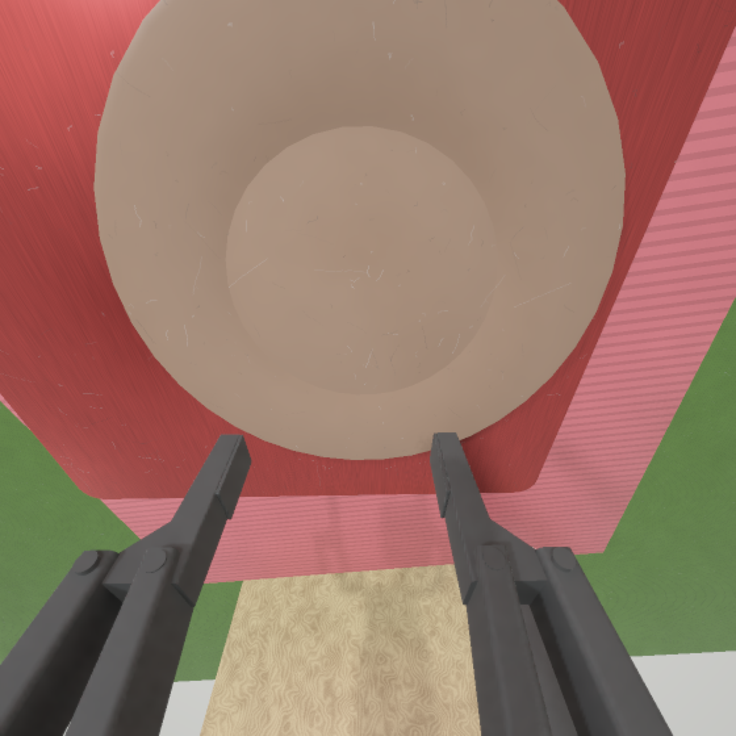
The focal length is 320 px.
I need to know: is the plate at pixel column 359, row 210 nearer the camera than the spot at pixel column 677, row 468 is? yes
Could you figure out which of the spot at pixel column 42, row 188 and the spot at pixel column 283, row 29 is farther away? the spot at pixel column 42, row 188
Report the depth value at the spot at pixel column 302, row 55. A rough figure will do. Spell it out. thirteen centimetres
Out of the spot at pixel column 408, row 366 and the spot at pixel column 730, row 354, which is closer in? the spot at pixel column 408, row 366
How far away does the spot at pixel column 19, row 413 sit from the point where this was shot? A rough figure will do. Spell it out. twenty-four centimetres
